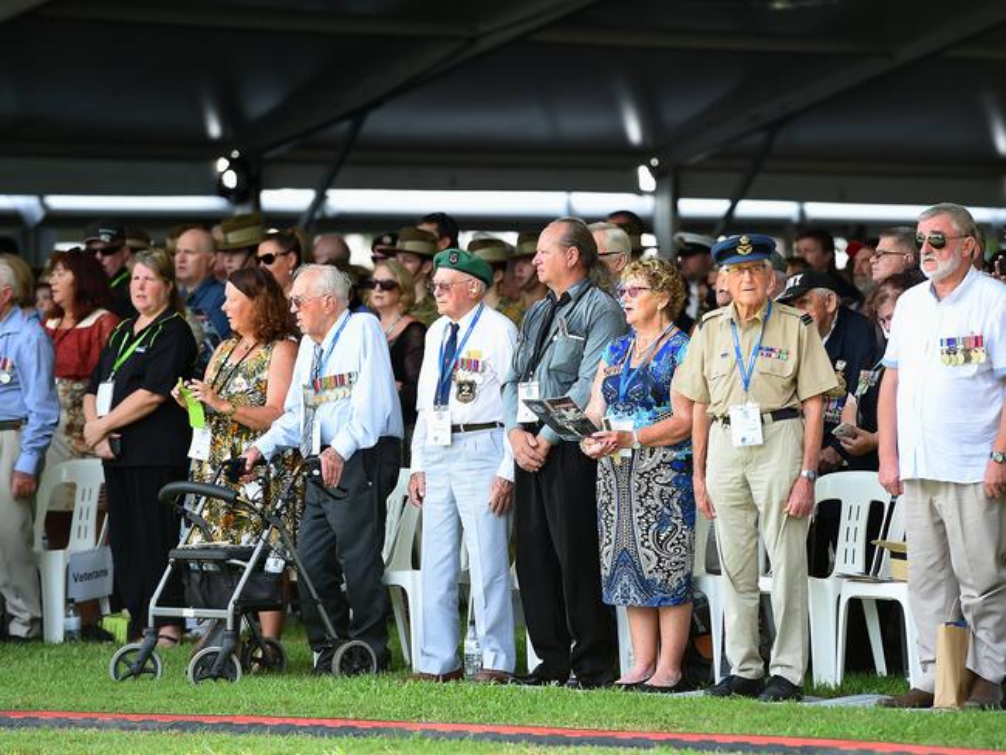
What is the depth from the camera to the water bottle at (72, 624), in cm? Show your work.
Edge pixels: (73, 604), (70, 641)
Actual size across the line of sight ≈ 19.5 cm
Size in pixels = √((73 - 70)² + (641 - 604)²) = 37 px
Focal length ≈ 4000 px
Depth = focal length · actual size / size in pixels = 4000 · 19.5 / 37 = 2108.1 cm
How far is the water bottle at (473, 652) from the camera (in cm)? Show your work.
Edge pixels: (470, 621), (472, 676)
Actual size across the line of sight ≈ 23.4 cm
Size in pixels = √((472 - 470)² + (676 - 621)²) = 55 px
Depth = focal length · actual size / size in pixels = 4000 · 23.4 / 55 = 1701.8 cm
